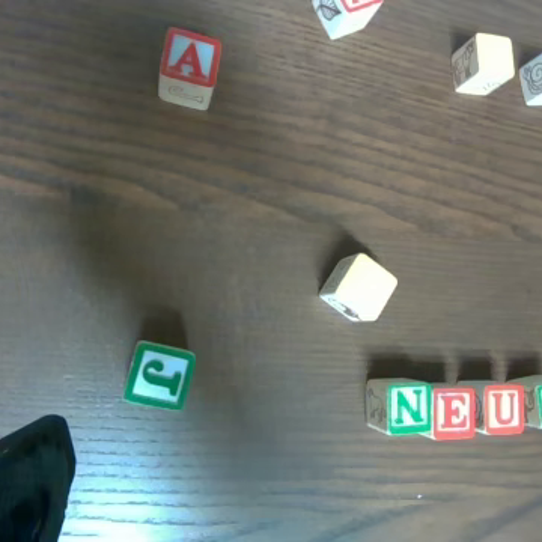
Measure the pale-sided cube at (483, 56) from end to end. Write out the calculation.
Real size ≈ 4.2 cm
Endpoints: (483, 33), (483, 95)
Size in pixels = 95 − 33 = 62 px
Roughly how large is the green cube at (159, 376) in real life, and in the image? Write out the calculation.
Real size ≈ 3.0 cm
Endpoints: (153, 406), (166, 347)
Size in pixels = √((166 − 153)² + (406 − 347)²) = 60 px
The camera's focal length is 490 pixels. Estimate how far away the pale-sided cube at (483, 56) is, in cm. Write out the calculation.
Depth = focal length × real size ÷ size in pixels = 490 × 4.2 ÷ 62 = 33.2 cm
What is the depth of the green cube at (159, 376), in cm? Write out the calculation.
Depth = focal length × real size ÷ size in pixels = 490 × 3.0 ÷ 60 = 24.5 cm
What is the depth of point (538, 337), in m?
0.361
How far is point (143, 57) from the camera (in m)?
0.292
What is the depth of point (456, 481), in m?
0.328
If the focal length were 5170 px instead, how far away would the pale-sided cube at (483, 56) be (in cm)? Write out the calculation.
Depth = focal length × real size ÷ size in pixels = 5170 × 4.2 ÷ 62 = 350.2 cm
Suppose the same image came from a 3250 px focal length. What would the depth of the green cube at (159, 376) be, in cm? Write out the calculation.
Depth = focal length × real size ÷ size in pixels = 3250 × 3.0 ÷ 60 = 162.5 cm
